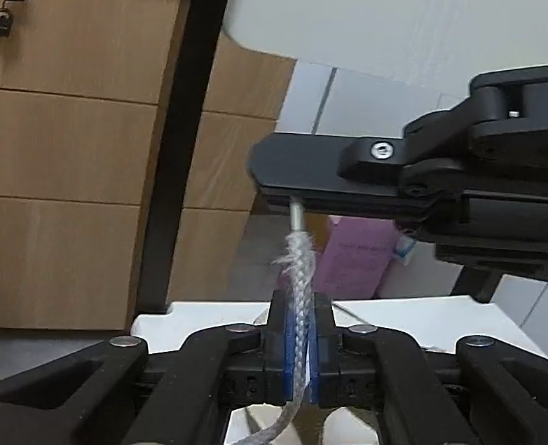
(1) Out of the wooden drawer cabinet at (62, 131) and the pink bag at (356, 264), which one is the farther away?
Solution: the pink bag
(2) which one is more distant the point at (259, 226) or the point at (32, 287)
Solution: the point at (259, 226)
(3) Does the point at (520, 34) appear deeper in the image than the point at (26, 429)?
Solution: yep
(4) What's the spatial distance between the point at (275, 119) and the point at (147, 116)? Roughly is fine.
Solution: approximately 7 inches
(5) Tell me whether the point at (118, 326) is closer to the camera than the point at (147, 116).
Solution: nope
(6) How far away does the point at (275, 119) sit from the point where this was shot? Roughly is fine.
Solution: approximately 27 inches
